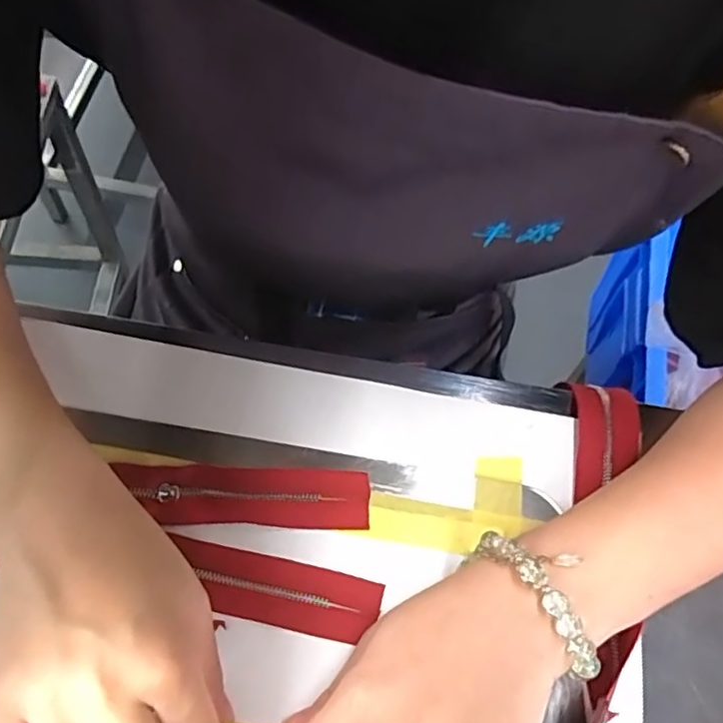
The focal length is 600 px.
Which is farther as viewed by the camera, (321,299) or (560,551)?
(321,299)

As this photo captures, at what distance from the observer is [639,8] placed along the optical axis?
0.690 feet

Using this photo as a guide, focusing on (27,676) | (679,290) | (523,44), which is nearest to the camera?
(27,676)

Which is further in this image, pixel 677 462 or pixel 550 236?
pixel 550 236

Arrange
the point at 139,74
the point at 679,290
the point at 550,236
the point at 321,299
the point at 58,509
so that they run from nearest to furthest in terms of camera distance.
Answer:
the point at 58,509 < the point at 139,74 < the point at 550,236 < the point at 679,290 < the point at 321,299

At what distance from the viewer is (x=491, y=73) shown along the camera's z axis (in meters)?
0.229

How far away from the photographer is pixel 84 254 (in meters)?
1.099

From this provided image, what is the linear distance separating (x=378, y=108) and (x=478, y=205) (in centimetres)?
6.4

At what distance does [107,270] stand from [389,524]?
98.9 centimetres

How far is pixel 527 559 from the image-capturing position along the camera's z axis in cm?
22.6

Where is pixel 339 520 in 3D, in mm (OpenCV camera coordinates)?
(-11, 80, 287)

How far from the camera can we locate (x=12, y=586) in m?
0.193

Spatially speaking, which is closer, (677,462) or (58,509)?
(58,509)

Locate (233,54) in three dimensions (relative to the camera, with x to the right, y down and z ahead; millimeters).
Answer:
(-45, -101, 226)

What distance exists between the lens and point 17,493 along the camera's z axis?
0.206 m

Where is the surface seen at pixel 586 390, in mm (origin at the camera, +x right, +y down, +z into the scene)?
(120, 19, 335)

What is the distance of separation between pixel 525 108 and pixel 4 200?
0.220m

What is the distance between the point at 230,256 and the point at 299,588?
0.224 metres

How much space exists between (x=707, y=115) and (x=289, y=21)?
0.137 meters

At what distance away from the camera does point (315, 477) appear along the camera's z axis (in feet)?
0.975

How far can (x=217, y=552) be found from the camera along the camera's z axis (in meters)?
0.265

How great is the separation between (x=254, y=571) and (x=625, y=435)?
203 mm

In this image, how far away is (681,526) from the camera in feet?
0.785
